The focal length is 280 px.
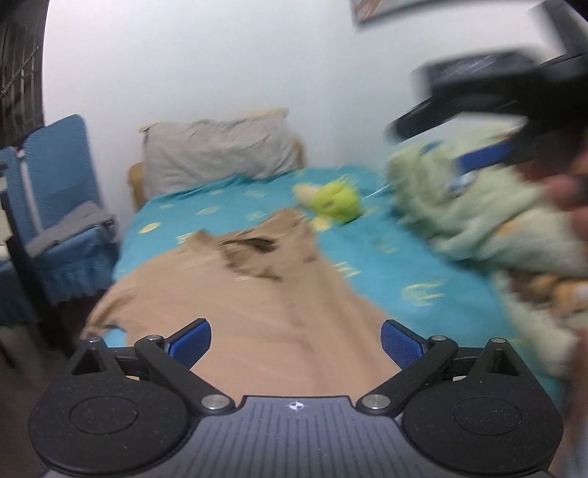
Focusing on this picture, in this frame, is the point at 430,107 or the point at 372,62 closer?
the point at 430,107

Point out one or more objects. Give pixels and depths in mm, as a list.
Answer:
- bed [386,265]: 463 mm

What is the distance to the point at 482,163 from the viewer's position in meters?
0.206

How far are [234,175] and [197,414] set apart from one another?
109.1 cm

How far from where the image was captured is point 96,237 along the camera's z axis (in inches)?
30.12

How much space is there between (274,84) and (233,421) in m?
1.461

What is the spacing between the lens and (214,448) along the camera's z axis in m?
0.042

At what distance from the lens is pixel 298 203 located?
0.774 m

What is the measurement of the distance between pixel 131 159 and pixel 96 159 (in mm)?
191

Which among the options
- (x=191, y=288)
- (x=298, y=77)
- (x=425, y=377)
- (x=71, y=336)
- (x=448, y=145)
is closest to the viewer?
(x=425, y=377)

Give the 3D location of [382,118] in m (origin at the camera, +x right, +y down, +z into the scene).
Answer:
(0.396, -0.631, 1.099)

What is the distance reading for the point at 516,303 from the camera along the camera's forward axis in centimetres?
31.9

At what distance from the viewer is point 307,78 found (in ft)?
4.093

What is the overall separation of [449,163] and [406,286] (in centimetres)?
27.7

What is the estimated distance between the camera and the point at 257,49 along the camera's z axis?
107.6cm

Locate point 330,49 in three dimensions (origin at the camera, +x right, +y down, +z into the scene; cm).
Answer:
(18.9, -114.2, 118.4)

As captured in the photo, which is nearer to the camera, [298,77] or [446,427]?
[446,427]

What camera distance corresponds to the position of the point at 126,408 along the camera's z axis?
4.8 centimetres
